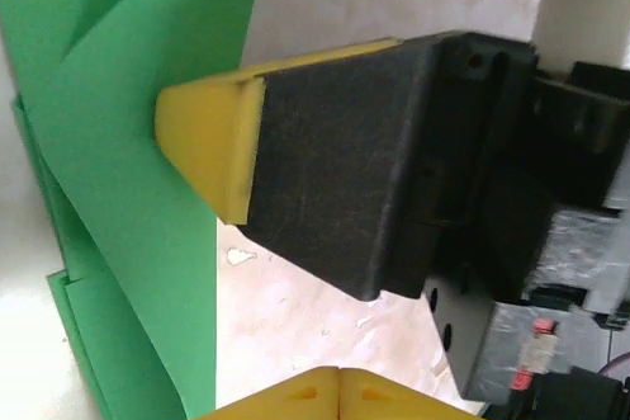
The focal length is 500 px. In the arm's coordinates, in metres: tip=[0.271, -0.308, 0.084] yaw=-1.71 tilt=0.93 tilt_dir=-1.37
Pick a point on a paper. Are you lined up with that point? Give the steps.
Paper: pixel (124, 0)
Going straight down, the gripper lands at: (144, 307)
Gap right in the image ≈ -0.001 m
Gap up in the image ≈ 0.078 m
Image right, in the arm's axes = (cos(yaw), sin(yaw)) = (cos(-1.71), sin(-1.71)) = (-0.139, -0.990)
Image up, in the arm's axes = (-sin(yaw), cos(yaw)) = (0.990, -0.139)
Move = gap right × image right + gap up × image up = -0.001 × (-0.139, -0.990) + 0.078 × (0.990, -0.139) = (0.077, -0.010) m
Goal = tip + move = (0.271, -0.308) + (0.077, -0.010) = (0.348, -0.318) m
Distance to move = √(0.077² + (-0.010)²) = 0.078 m
Lined up (within 0.02 m)? 0.078 ≥ 0.02, so no
